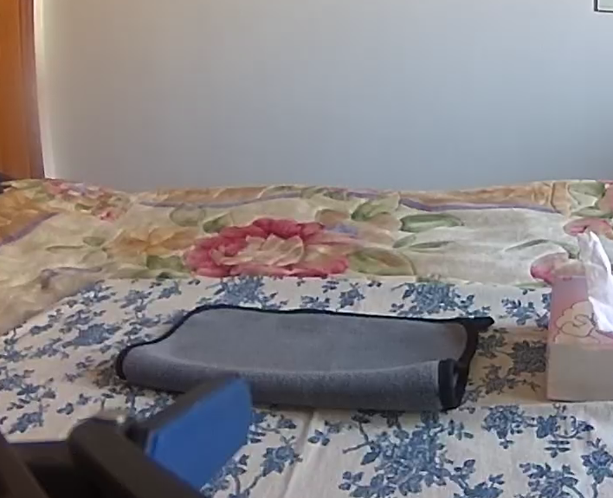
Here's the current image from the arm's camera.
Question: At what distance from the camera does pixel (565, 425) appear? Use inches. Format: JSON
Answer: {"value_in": 17}

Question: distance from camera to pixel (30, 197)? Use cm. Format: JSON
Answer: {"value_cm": 116}

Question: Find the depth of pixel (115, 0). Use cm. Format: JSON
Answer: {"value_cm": 198}

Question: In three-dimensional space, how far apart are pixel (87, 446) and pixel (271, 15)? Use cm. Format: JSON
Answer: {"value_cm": 191}

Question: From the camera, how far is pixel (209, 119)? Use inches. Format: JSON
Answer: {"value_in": 79}

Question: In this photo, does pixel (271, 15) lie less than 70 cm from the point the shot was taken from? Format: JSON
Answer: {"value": false}

